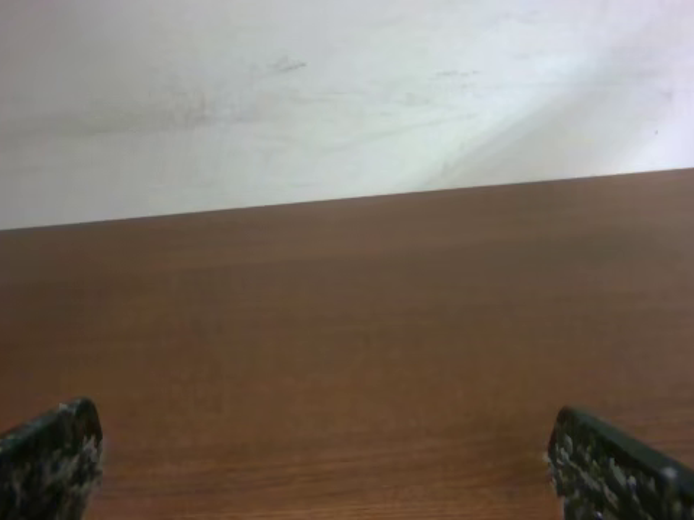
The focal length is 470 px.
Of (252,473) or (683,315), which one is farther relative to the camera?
(683,315)

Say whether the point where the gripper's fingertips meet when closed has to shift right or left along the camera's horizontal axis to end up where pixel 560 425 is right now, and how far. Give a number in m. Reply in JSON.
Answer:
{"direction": "right", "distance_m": 0.046}

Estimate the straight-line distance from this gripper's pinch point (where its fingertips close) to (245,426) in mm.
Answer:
233

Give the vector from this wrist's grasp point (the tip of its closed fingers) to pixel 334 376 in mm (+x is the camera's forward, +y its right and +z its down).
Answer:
(246, -6, 50)

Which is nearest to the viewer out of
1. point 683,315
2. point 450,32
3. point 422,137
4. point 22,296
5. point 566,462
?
point 566,462

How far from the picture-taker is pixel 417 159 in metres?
0.60

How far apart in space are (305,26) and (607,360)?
44.4cm

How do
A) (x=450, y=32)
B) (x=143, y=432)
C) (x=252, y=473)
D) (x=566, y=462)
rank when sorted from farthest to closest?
(x=450, y=32) → (x=143, y=432) → (x=252, y=473) → (x=566, y=462)

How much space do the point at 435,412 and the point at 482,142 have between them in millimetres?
395

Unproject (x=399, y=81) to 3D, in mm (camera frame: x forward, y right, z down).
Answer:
(553, 61, -210)

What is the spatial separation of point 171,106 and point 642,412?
1.814 feet

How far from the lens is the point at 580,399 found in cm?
30.5

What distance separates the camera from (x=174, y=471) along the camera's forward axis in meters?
0.28

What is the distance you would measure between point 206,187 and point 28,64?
24.1 centimetres

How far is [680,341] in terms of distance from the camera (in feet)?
1.13

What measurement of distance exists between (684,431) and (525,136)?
1.321ft

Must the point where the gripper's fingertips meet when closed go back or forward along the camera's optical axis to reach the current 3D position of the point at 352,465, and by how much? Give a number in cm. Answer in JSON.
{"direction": "forward", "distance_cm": 18.1}

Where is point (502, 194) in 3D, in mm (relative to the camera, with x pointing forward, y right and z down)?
(591, 194, -82)

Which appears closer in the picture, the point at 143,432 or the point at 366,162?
the point at 143,432

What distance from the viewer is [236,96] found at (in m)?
0.56

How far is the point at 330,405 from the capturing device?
316mm

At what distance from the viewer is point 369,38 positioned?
529mm

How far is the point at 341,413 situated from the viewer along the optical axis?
12.19 inches

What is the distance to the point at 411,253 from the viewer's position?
48.5 centimetres

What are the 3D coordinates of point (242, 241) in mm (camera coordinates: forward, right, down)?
(539, -121, -21)

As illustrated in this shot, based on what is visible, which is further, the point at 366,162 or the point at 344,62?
the point at 366,162

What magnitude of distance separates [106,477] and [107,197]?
17.12 inches
